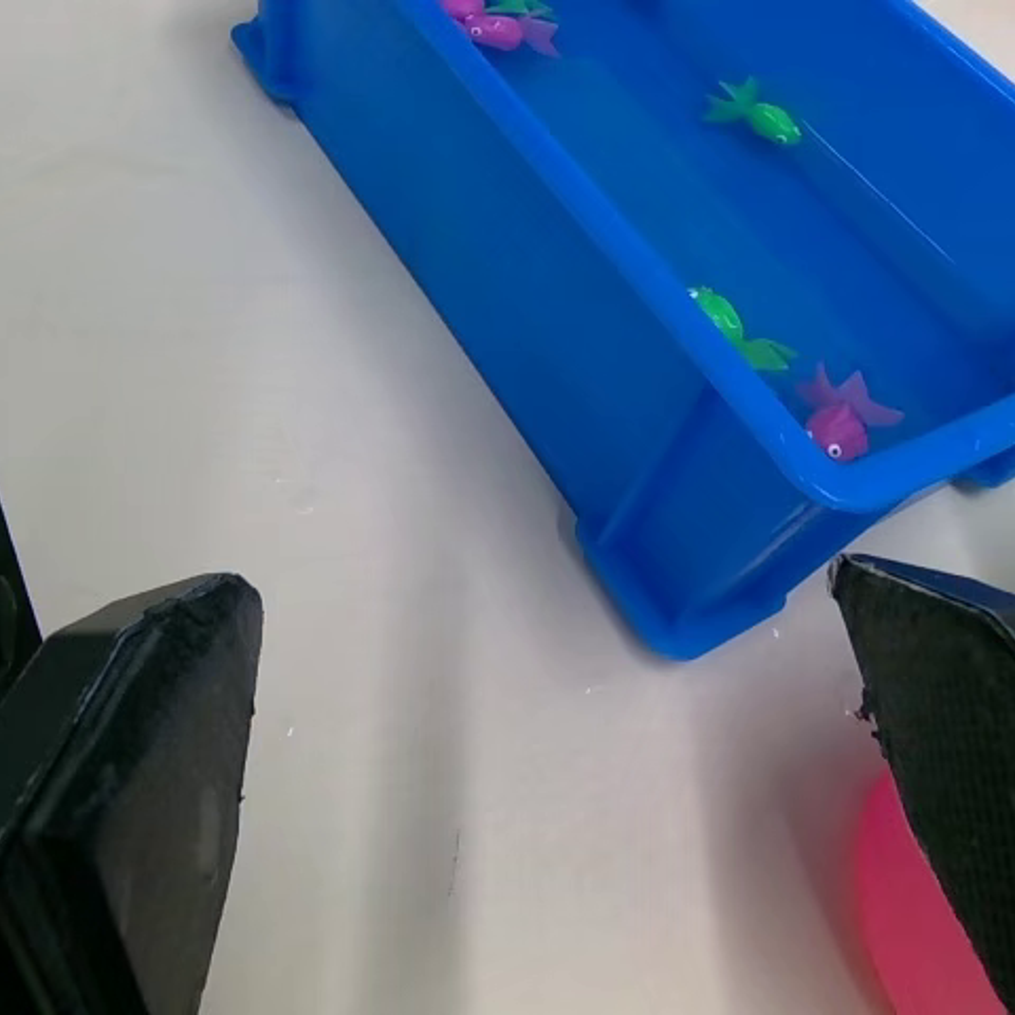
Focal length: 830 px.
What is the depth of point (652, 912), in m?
0.193
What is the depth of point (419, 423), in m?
0.252
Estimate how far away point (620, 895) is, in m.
0.194
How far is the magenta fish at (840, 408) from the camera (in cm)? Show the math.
Actual size ≈ 2.7 cm
Edges: (812, 380), (869, 437)
Size in pixels = √((869 - 812)² + (437 - 380)²) = 81 px
Depth = focal length · actual size / size in pixels = 830 · 2.7 / 81 = 27.7 cm
